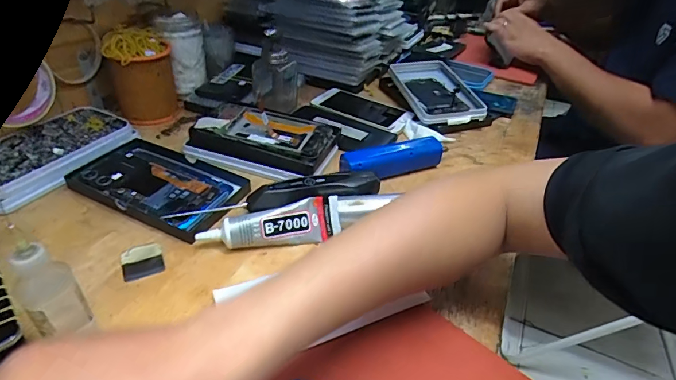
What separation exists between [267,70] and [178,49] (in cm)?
13.9

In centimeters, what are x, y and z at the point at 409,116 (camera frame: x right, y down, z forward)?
(10.9, -11.2, 62.1)

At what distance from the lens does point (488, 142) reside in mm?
605

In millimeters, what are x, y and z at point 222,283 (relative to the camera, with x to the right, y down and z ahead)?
(-103, 84, 365)

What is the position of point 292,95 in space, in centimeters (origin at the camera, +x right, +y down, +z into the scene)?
(-7.1, -14.8, 64.0)

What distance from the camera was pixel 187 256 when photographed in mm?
392

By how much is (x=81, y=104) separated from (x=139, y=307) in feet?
1.171

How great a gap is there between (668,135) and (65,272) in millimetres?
813

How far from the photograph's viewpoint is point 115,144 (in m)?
0.503

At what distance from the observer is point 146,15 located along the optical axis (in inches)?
23.39

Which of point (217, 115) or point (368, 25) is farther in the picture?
point (368, 25)

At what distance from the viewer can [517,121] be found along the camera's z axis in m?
0.656

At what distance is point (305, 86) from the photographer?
718 millimetres

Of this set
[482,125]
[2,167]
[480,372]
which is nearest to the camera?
[480,372]

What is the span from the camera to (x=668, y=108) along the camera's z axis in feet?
2.061

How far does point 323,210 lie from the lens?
1.328 ft

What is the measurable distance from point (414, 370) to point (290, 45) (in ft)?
1.922

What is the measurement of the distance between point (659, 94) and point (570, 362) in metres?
0.812

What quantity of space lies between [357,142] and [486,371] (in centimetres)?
33.8

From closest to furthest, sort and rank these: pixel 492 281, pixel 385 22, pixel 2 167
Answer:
1. pixel 492 281
2. pixel 2 167
3. pixel 385 22

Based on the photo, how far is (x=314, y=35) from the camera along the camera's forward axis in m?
0.689

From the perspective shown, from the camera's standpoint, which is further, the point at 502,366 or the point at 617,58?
the point at 617,58

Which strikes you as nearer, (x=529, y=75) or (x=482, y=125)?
(x=482, y=125)
